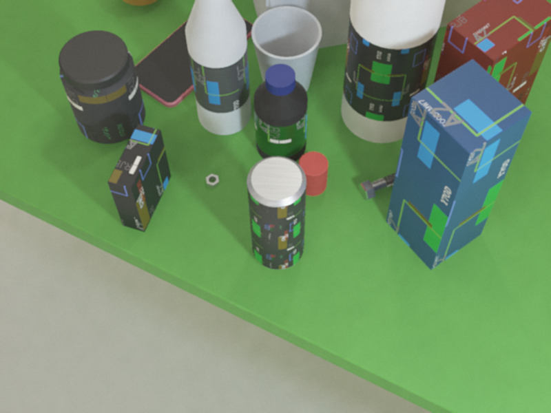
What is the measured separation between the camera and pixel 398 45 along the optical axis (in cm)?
78.3

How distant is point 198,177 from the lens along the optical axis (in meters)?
0.902

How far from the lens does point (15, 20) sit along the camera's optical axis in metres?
1.021

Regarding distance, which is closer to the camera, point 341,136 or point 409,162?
point 409,162

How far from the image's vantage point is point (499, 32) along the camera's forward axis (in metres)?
0.782

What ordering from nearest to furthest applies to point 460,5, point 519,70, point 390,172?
point 519,70
point 390,172
point 460,5

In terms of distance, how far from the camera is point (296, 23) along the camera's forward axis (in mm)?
925

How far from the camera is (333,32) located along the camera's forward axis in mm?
974

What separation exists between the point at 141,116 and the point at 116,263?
0.922 meters

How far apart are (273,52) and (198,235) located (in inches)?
9.30

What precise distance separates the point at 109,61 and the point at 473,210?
389 millimetres

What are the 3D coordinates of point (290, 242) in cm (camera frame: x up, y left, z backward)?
(-3.4, -1.4, -79.6)

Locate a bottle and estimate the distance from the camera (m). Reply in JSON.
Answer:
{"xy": [280, 114], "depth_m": 0.835}

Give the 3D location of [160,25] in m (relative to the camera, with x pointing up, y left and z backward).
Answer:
(0.220, 0.139, -1.014)

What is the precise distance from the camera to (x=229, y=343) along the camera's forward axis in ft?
5.575

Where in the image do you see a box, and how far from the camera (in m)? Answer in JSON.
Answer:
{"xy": [454, 161], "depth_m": 0.688}

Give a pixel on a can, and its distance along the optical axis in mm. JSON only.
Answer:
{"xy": [277, 211], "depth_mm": 739}

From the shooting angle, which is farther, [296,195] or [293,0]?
[293,0]

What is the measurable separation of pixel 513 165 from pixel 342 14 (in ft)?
0.839

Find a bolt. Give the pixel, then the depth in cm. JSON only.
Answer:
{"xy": [375, 186], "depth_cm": 87.6}

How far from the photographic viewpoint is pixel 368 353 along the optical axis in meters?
0.799
